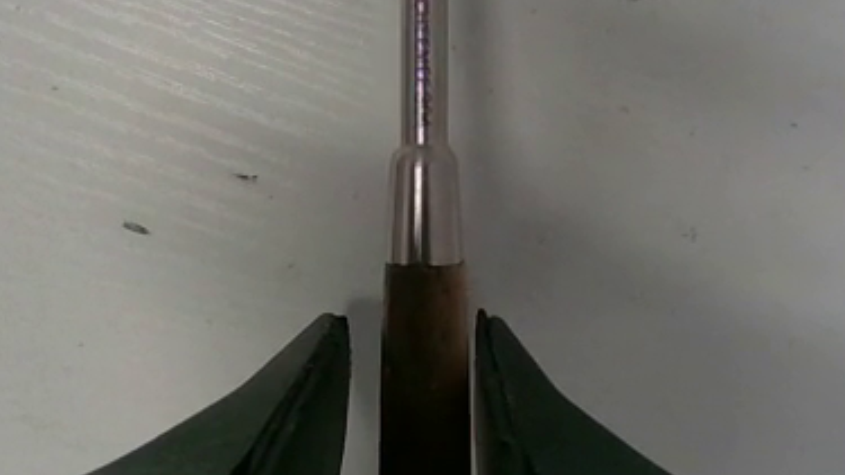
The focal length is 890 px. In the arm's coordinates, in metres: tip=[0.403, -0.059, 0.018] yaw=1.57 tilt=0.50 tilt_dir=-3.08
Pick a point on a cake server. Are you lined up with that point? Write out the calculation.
Cake server: at (424, 428)
Going straight down, the gripper lands at: (409, 336)
Gap right in the picture ~ 0.003 m
Gap up in the picture ~ -0.005 m
Picture right, in the arm's axes = (cos(yaw), sin(yaw)) = (cos(1.57), sin(1.57)) = (0.001, 1.000)
Picture up, in the arm's axes = (-sin(yaw), cos(yaw)) = (-1.000, 0.001)
Move = gap right * picture right + gap up * picture up = 0.003 * (0.001, 1.000) + (-0.005) * (-1.000, 0.001) = (0.005, 0.003) m
Goal = tip + move = (0.403, -0.059) + (0.005, 0.003) = (0.408, -0.056) m
Length of the move = sqrt(0.005**2 + 0.003**2) = 0.006 m
Lined up (within 0.02 m)? 0.006 < 0.02, so yes
